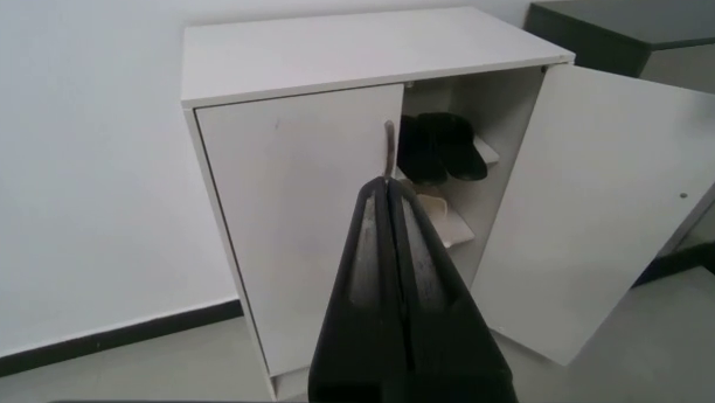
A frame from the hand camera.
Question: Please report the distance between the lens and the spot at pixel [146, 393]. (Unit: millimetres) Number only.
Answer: 754

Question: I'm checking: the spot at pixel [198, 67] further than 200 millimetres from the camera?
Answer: Yes.

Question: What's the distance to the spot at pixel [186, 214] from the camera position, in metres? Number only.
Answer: 0.673

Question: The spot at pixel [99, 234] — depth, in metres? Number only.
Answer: 0.645

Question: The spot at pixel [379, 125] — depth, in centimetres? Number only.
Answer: 40.5

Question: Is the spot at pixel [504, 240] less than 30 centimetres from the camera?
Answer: No.

